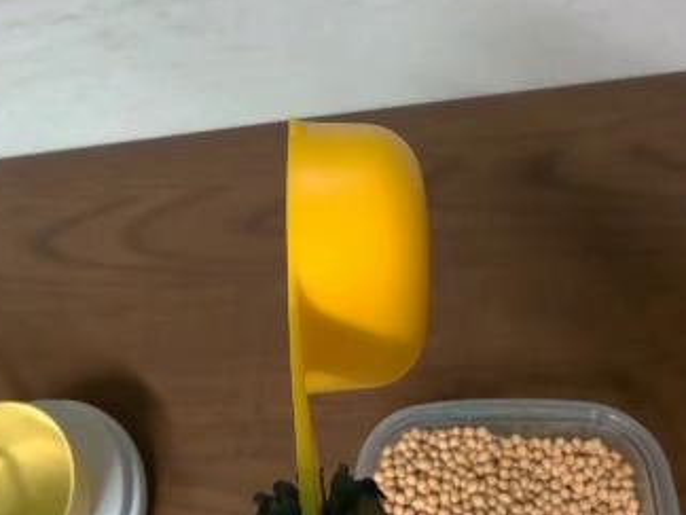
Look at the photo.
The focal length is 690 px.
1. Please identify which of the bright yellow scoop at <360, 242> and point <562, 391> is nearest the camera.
The bright yellow scoop at <360, 242> is nearer the lens.
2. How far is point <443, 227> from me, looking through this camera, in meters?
Its depth is about 0.529 meters.
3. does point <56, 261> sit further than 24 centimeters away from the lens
yes
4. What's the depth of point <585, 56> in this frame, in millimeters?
Estimated at 554 millimeters.
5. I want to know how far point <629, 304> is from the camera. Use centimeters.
Point <629, 304> sits about 47.3 centimeters away.
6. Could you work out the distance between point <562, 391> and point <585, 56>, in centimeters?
Somewhere around 26.8 centimeters.
